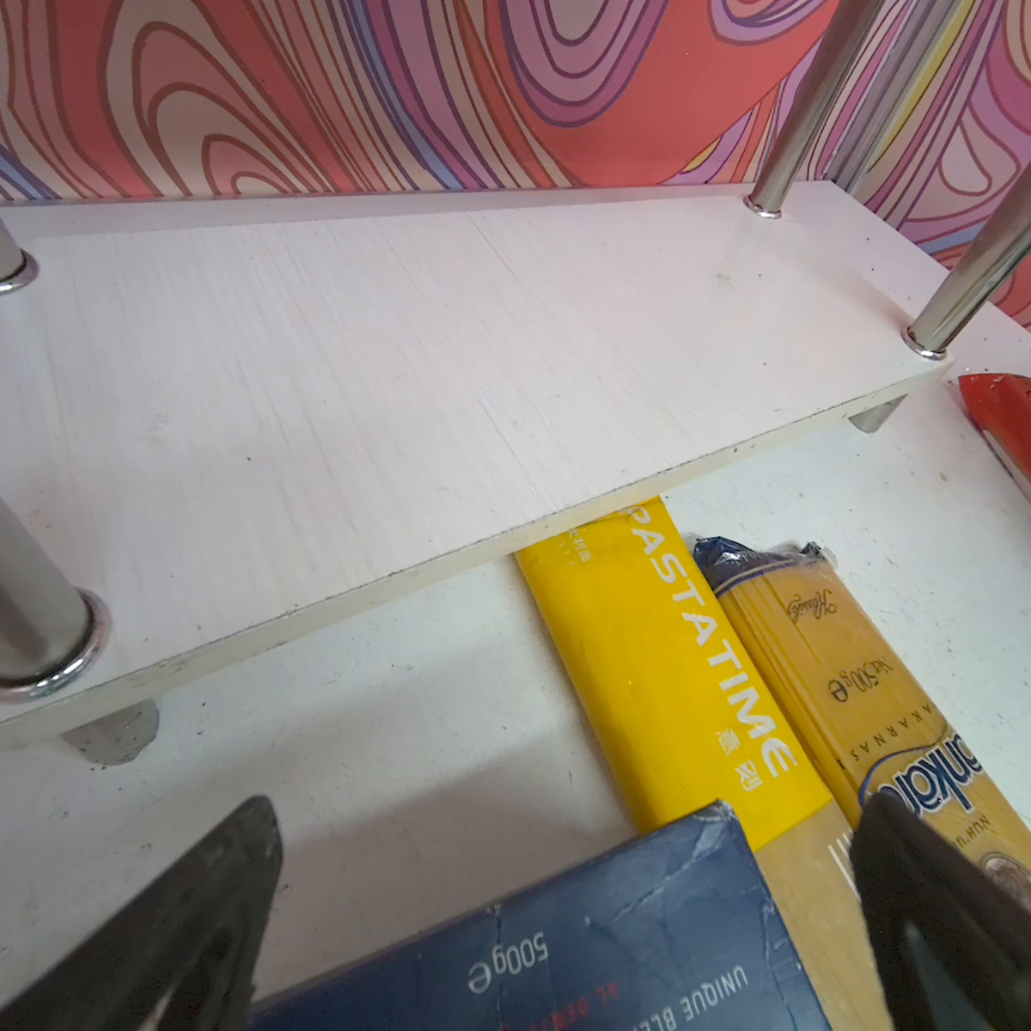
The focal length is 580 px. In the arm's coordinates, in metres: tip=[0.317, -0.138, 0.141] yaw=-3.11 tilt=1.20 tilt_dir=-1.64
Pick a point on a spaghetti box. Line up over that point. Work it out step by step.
Spaghetti box: pixel (647, 942)
Where the gripper would land: (500, 904)
Gap right in the image ≈ 0.037 m
Gap up in the image ≈ -0.006 m
Image right, in the arm's axes = (cos(yaw), sin(yaw)) = (cos(-3.11), sin(-3.11)) = (-1.000, -0.032)
Image up, in the arm's axes = (-sin(yaw), cos(yaw)) = (0.032, -1.000)
Move = gap right * image right + gap up * image up = 0.037 * (-1.000, -0.032) + (-0.006) * (0.032, -1.000) = (-0.037, 0.005) m
Goal = tip + move = (0.317, -0.138) + (-0.037, 0.005) = (0.280, -0.133) m
Length of the move = sqrt((-0.037)^2 + 0.005^2) = 0.037 m
Lined up before moving (within 0.02 m)? 0.037 >= 0.02, so no
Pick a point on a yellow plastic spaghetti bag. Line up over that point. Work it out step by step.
Yellow plastic spaghetti bag: pixel (692, 732)
Where the gripper would land: (500, 904)
Gap right in the image ≈ 0.078 m
Gap up in the image ≈ 0.061 m
Image right, in the arm's axes = (cos(yaw), sin(yaw)) = (cos(-3.11), sin(-3.11)) = (-1.000, -0.032)
Image up, in the arm's axes = (-sin(yaw), cos(yaw)) = (0.032, -1.000)
Move = gap right * image right + gap up * image up = 0.078 * (-1.000, -0.032) + 0.061 * (0.032, -1.000) = (-0.076, -0.063) m
Goal = tip + move = (0.317, -0.138) + (-0.076, -0.063) = (0.241, -0.201) m
Length of the move = sqrt((-0.076)^2 + (-0.063)^2) = 0.099 m
Lined up before moving (within 0.02 m)? 0.099 >= 0.02, so no
